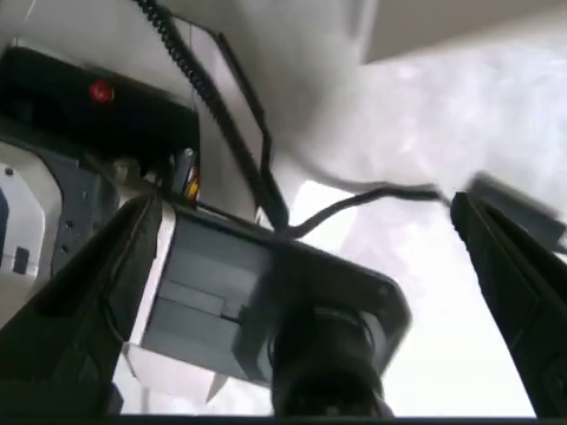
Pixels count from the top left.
1. The surface at 220,187 or the surface at 297,146: which one is farther away from the camera? Tell me briefly.
the surface at 297,146
2. Need to know the nearer one: the surface at 236,32 or the surface at 144,122. Answer in a sentence.
The nearer one is the surface at 144,122.
3. Depth reading at the surface at 119,64? No need to be exact. Tell me briefly.
Depth: 20 inches.
4. Compute the norm of the vector from the surface at 144,122 to the surface at 220,187. No need to be exact. Tell me briefly.
approx 5 inches
5. what is distance of the surface at 171,73 to the camera
No need to be exact. Answer in a sentence.
The depth is 19 inches.
6. Estimate the distance that separates the surface at 236,32 and the surface at 190,150. No need to be exact. Answer in a sentence.
They're about 12 inches apart.
7. Based on this photo, what's the distance between the surface at 171,73 and the surface at 297,146? No need to be exact. Answer in a sentence.
The distance is about 14 inches.
8. So how far away from us is the surface at 190,150 in this picture? No need to be exact. Tell me briefly.
About 21 inches.
